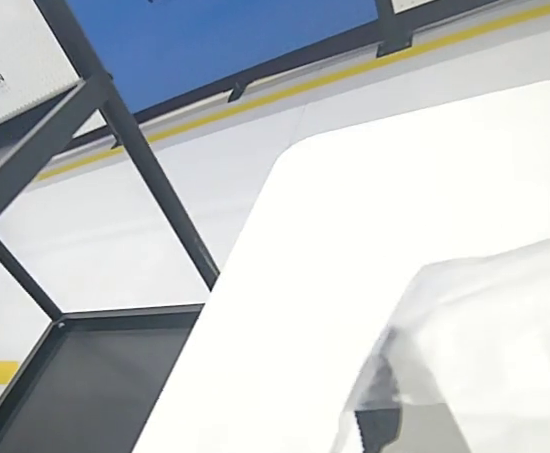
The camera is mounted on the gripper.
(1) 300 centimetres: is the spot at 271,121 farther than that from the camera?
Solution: No
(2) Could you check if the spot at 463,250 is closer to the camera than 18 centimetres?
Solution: No
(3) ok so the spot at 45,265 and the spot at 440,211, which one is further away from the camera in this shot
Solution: The spot at 45,265
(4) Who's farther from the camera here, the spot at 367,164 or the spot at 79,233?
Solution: The spot at 79,233
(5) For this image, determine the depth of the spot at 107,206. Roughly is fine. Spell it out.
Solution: Two hundred fourteen centimetres
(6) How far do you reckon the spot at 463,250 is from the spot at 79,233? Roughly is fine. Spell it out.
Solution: One hundred ninety-seven centimetres
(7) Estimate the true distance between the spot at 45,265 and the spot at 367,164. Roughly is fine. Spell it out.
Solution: One hundred eighty-four centimetres
